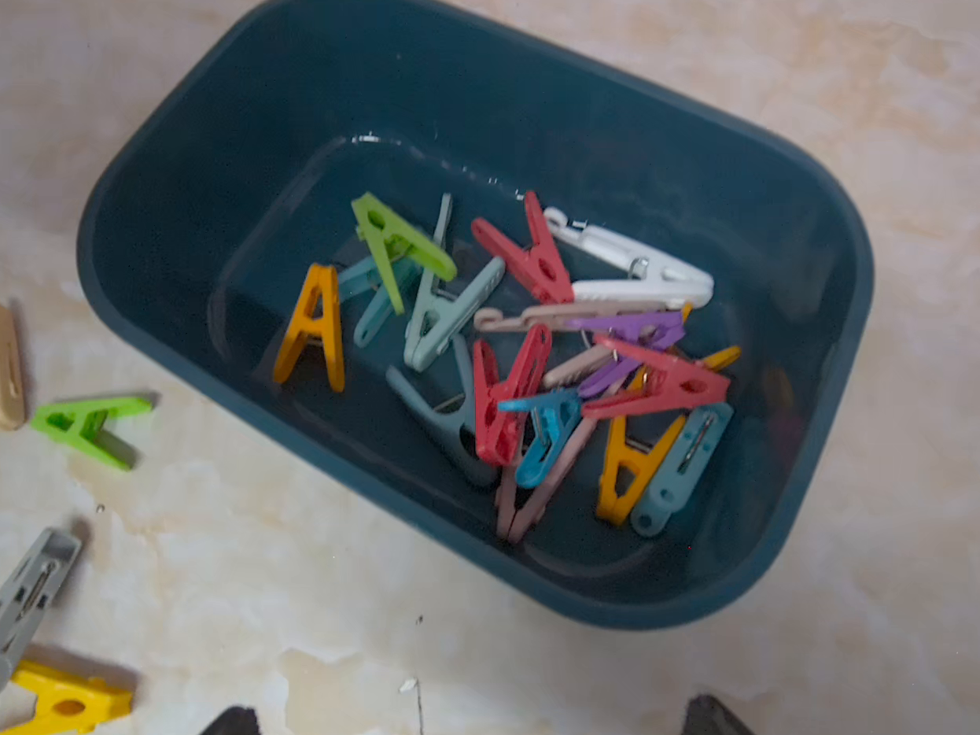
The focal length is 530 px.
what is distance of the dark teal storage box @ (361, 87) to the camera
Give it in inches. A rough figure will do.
9 inches, roughly.
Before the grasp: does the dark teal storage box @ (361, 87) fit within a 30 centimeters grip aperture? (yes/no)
yes
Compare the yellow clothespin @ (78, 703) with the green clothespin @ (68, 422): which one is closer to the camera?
The yellow clothespin, I think.
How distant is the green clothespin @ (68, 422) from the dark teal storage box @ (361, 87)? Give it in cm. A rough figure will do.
Estimated: 19 centimeters.
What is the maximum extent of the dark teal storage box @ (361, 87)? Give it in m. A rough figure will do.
Estimated 0.25 meters.
